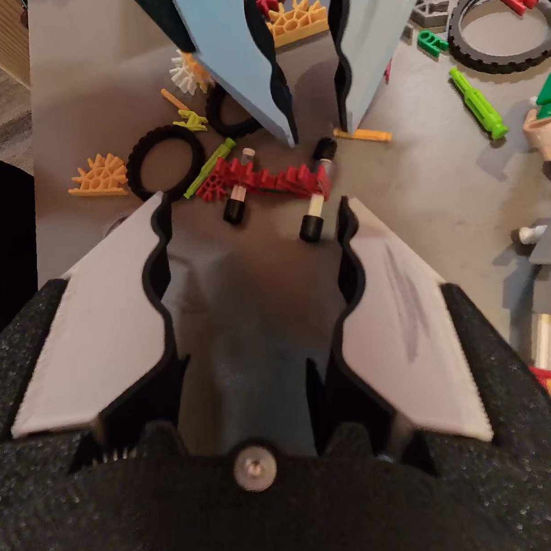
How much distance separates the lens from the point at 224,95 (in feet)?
0.611

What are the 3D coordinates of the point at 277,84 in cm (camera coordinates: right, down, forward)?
(0.0, -7.0, 12.5)

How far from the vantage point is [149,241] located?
0.333ft

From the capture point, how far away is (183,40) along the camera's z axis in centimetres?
10.4

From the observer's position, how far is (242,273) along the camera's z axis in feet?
0.543

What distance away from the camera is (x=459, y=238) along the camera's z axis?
14.3 cm

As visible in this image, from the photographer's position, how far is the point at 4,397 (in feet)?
0.212

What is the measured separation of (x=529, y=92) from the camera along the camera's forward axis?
14.6 centimetres

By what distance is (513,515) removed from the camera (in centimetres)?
5.6

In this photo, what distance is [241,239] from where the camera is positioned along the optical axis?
169mm

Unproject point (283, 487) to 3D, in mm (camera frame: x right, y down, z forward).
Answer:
(1, 28, 54)
